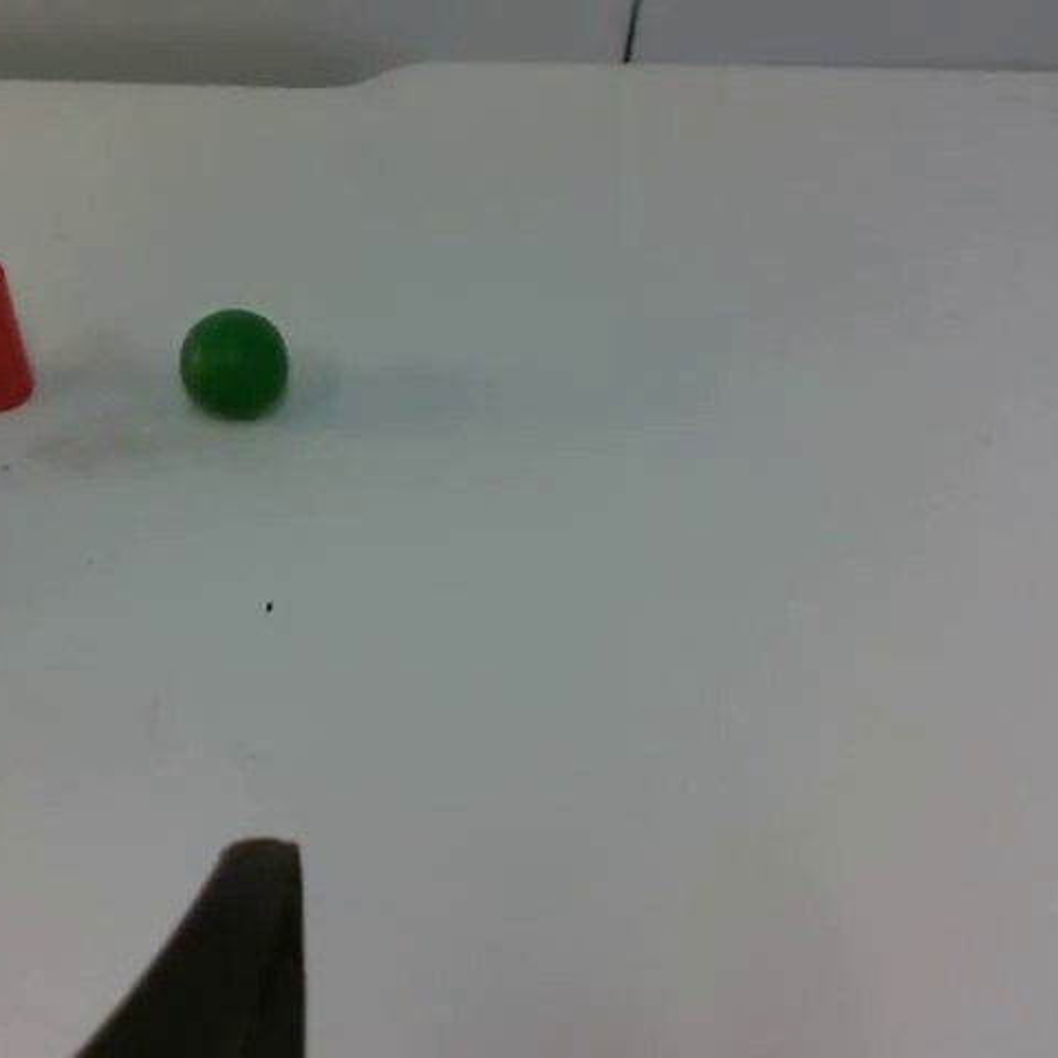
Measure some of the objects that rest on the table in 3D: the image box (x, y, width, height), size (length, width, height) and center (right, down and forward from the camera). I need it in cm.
green ball: [181, 309, 108, 112]; [4.2, 2.9, 4.0]; [-11.8, -6.1, 53.4] cm

